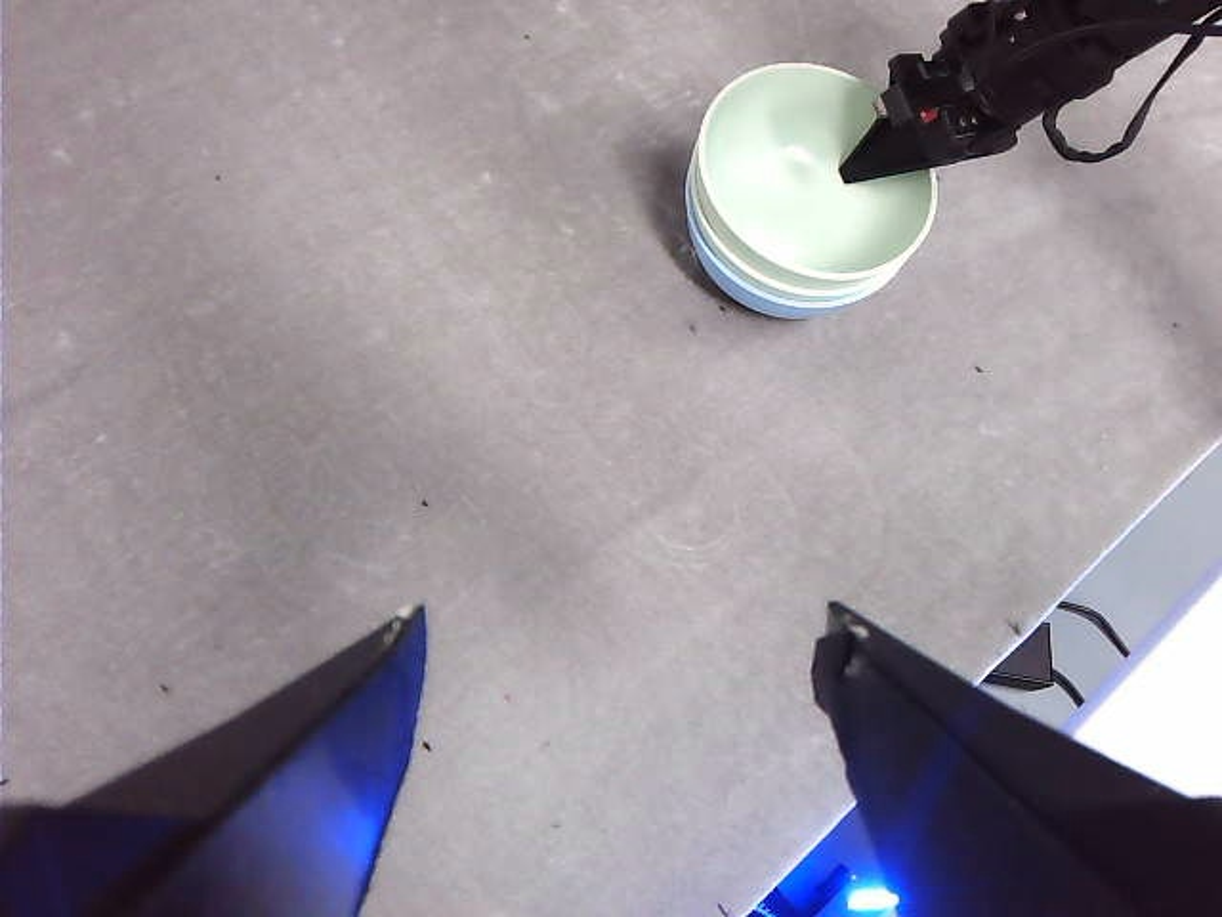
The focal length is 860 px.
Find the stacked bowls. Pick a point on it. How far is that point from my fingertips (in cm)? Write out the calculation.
Where the fingertips would meet: at (624, 635), depth ≈ 13.3 cm
Stacked bowls: at (808, 193), depth ≈ 53.7 cm
Ahead = object depth - fingertip depth = 53.7 - 13.3 = 40.4 cm
Right of the fingertips ≈ 11.3 cm
Down from the fingertips ≈ -19.1 cm
Total distance = sqrt(ahead^2 + right^2 + down^2) = sqrt(40.4^2 + 11.3^2 + (-19.1)^2) = 46.1 cm
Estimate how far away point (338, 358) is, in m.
0.48
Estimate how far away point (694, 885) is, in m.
0.41
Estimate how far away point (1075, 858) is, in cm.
6.7
